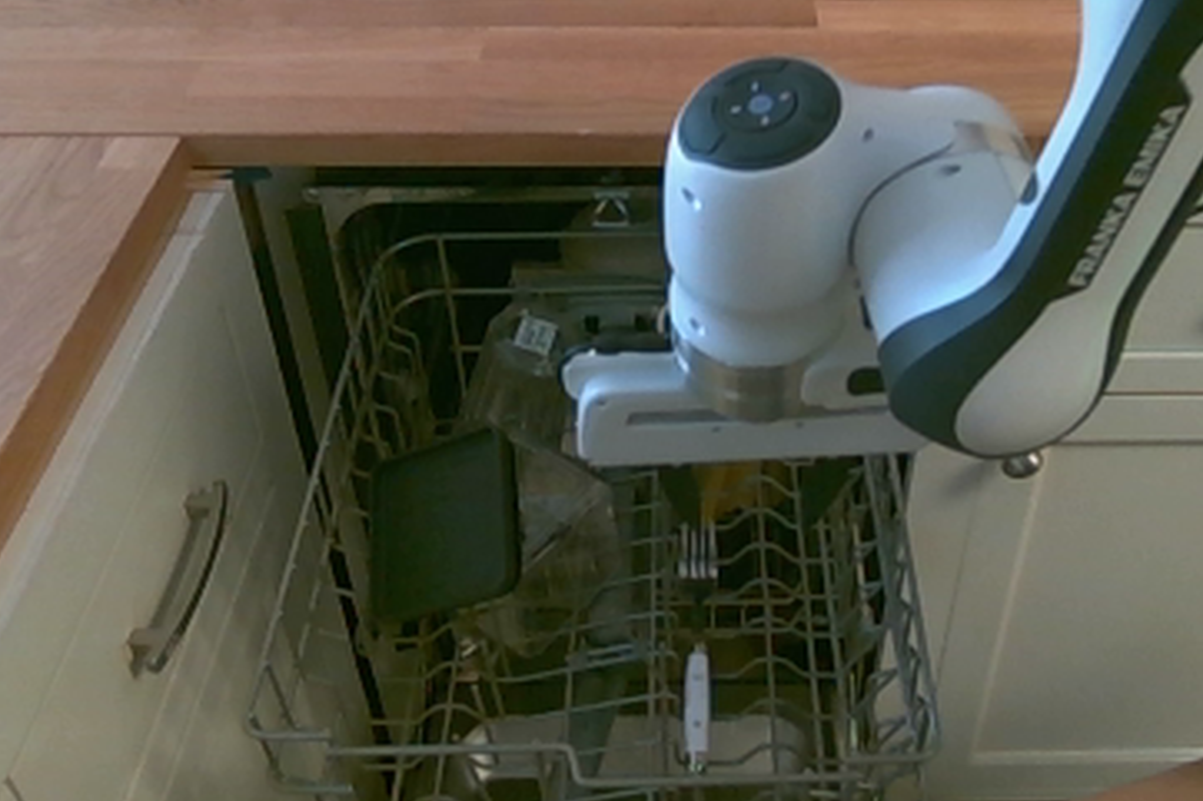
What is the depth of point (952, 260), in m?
0.55
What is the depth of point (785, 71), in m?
0.56
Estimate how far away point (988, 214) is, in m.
0.55
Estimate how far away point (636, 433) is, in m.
0.71
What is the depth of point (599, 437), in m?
0.71
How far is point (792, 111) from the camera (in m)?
0.55
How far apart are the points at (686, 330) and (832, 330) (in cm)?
7.0
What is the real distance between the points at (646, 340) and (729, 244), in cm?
12.8
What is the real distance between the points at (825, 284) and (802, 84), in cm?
9.4
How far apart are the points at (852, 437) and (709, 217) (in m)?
0.21
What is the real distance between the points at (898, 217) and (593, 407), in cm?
20.3
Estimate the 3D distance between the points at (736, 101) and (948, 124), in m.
0.10
